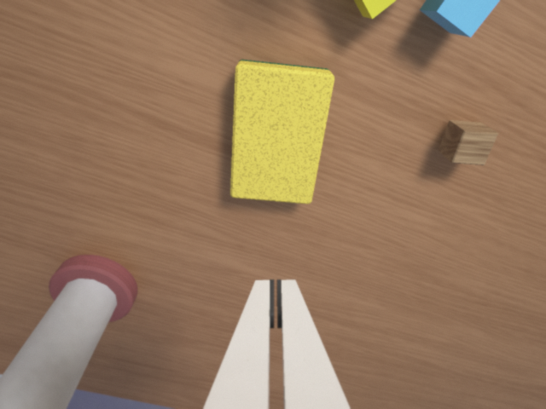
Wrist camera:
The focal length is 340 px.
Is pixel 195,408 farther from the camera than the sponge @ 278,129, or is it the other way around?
pixel 195,408

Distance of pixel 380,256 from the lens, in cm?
37 cm

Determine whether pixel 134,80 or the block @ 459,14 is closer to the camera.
the block @ 459,14

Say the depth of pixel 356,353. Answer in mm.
461 mm

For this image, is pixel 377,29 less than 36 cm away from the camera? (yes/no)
yes

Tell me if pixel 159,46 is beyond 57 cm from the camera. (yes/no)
no

